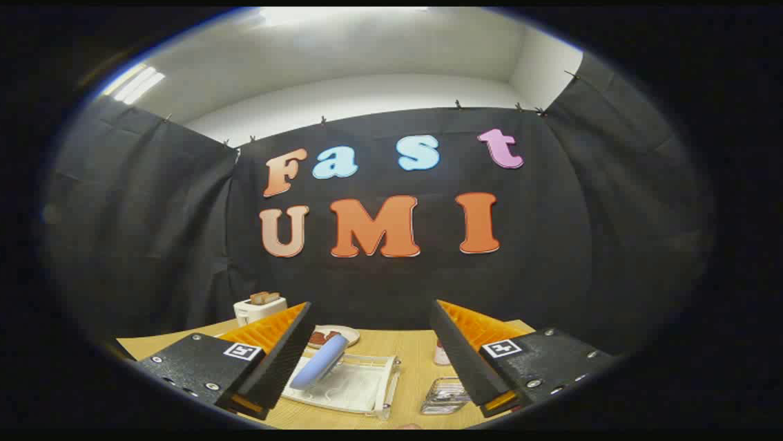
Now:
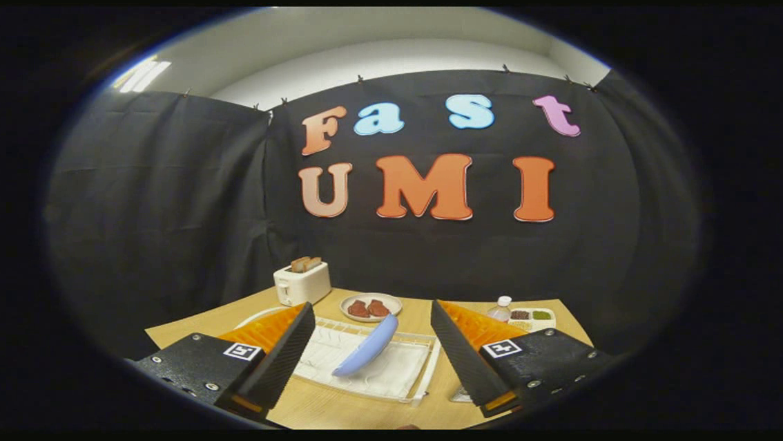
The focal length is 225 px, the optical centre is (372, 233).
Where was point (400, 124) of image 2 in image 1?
[354, 168]
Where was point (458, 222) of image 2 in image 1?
[407, 258]
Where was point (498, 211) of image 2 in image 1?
[444, 246]
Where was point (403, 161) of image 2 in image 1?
[355, 204]
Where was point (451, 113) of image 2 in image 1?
[400, 156]
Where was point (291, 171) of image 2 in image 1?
[253, 212]
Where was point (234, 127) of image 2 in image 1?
[204, 161]
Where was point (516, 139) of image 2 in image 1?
[460, 176]
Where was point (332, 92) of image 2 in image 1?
[296, 134]
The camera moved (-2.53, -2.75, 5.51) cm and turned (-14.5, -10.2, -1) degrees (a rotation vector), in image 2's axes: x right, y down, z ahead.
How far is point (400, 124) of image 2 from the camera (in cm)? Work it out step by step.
Same point in image 1: (354, 168)
Lens distortion: too large to triangulate
Depth by eye ≈ 72.4 cm
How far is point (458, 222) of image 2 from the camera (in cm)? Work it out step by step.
Same point in image 1: (407, 258)
Lens distortion: too large to triangulate
Depth by eye ≈ 71.4 cm
